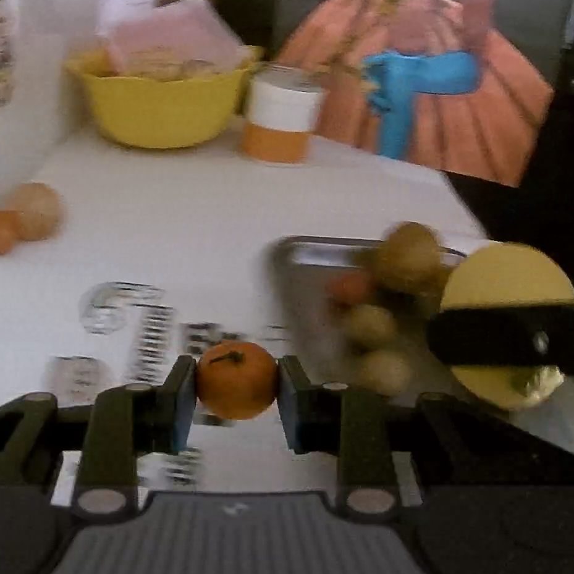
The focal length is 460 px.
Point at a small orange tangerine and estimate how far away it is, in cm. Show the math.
Location: (236, 378)
Edge pixels: (235, 420), (238, 340)
Apparent span = √((238 − 235)² + (420 − 340)²) = 80 px
Actual span ≈ 2.7 cm
Distance from the camera = focal length × actual span ÷ apparent span = 460 × 2.7 ÷ 80 = 15.5 cm
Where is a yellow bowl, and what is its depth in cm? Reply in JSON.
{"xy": [165, 106], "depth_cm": 43.7}
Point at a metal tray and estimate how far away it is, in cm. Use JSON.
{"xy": [294, 254], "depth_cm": 35.5}
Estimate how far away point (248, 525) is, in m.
0.055
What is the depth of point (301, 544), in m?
0.051
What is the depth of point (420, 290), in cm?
31.6
